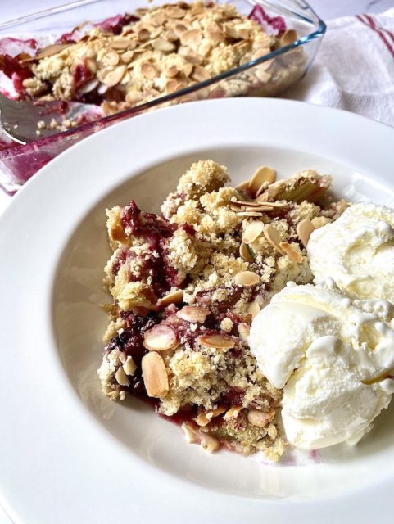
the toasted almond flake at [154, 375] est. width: 0.9cm
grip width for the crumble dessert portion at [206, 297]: 10.0cm
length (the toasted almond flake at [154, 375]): 1.7cm
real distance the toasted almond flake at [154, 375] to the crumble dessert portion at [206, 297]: 3.7cm
